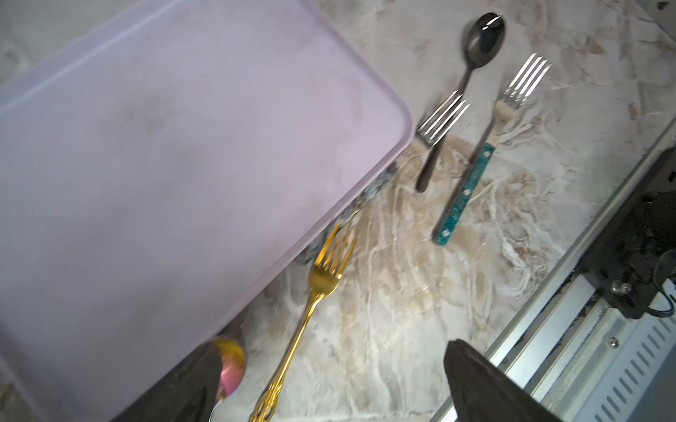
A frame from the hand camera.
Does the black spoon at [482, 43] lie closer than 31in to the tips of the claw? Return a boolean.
True
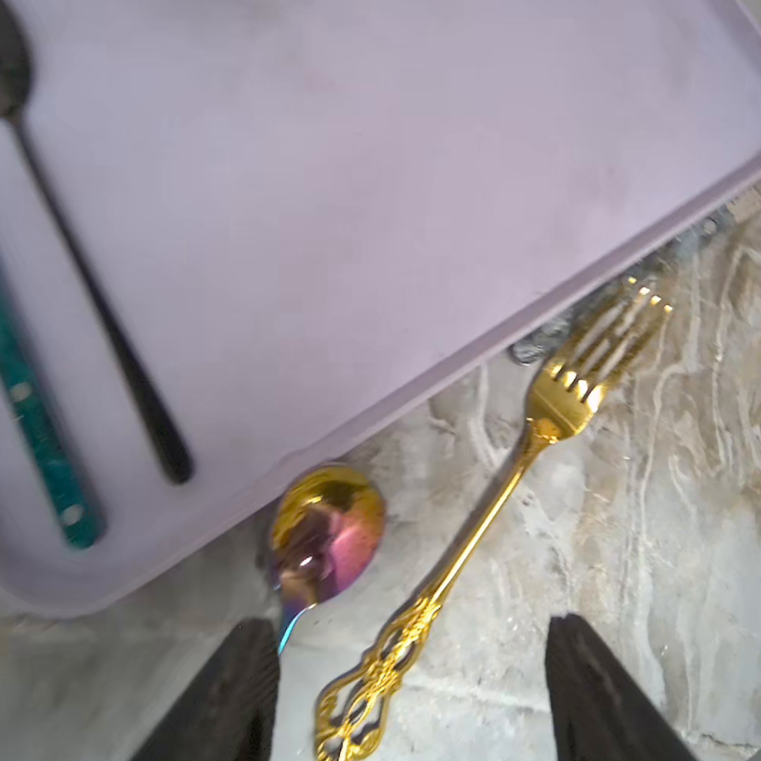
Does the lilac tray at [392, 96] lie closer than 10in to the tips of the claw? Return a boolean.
True
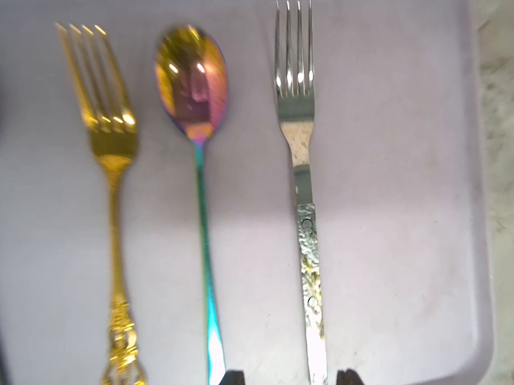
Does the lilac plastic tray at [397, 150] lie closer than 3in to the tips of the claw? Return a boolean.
False
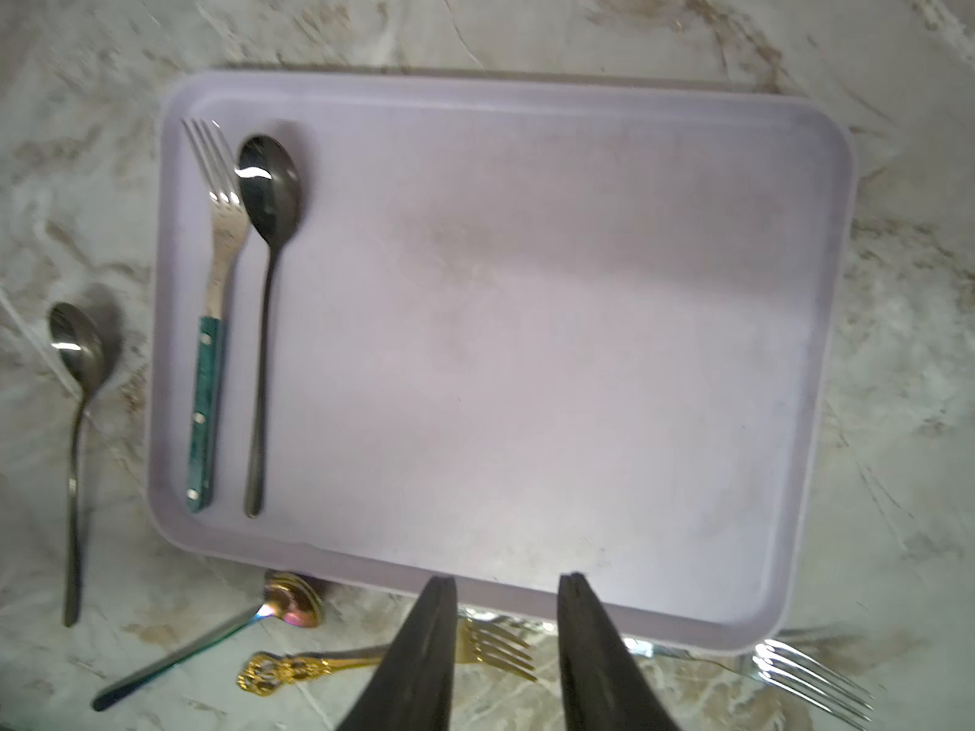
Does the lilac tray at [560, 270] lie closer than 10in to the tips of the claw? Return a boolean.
True
